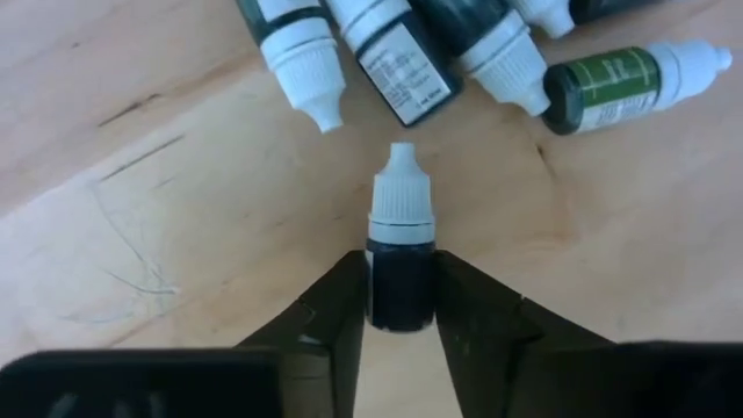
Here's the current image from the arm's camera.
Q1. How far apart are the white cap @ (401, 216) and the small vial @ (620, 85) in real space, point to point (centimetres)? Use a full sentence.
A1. The direct distance between the white cap @ (401, 216) and the small vial @ (620, 85) works out to 6.3 cm.

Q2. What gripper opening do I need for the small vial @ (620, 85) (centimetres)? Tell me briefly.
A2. The true width of the small vial @ (620, 85) is 1.8 cm.

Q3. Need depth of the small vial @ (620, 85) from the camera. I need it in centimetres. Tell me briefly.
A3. The small vial @ (620, 85) is at a depth of 9.2 cm.

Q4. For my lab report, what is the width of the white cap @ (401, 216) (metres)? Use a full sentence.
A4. The width across the white cap @ (401, 216) works out to 0.014 m.

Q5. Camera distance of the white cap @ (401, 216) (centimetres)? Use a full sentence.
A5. Seen from the camera, the white cap @ (401, 216) lies at a depth of 9.5 cm.

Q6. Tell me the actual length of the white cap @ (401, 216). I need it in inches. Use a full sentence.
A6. The object referred to as the white cap @ (401, 216) is roughly 1.0 in long.

